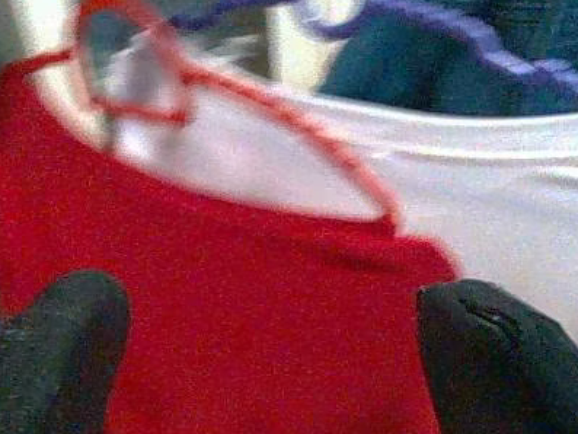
The range from the camera to the surface at (25, 405) is 60 millimeters.
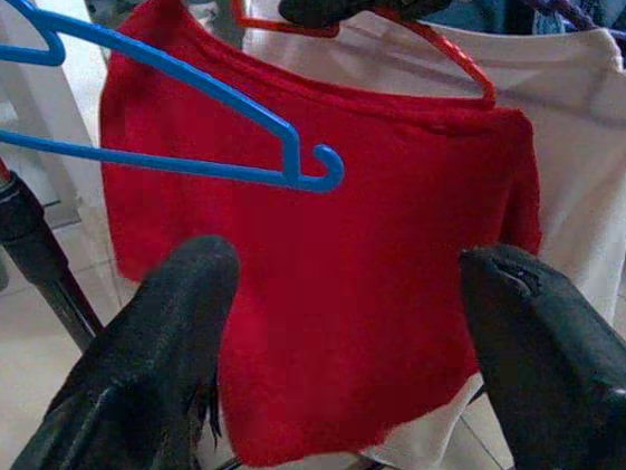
The range from the camera to the surface at (584, 278) is 359 millimeters.
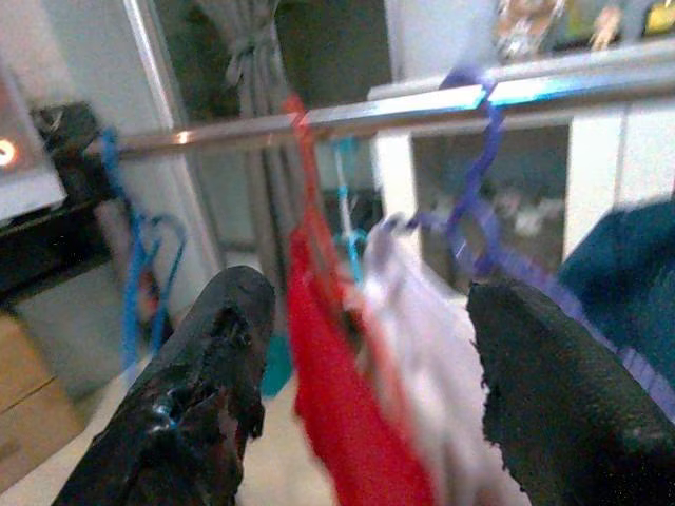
The range from the camera to the surface at (569, 388) is 66 millimeters.
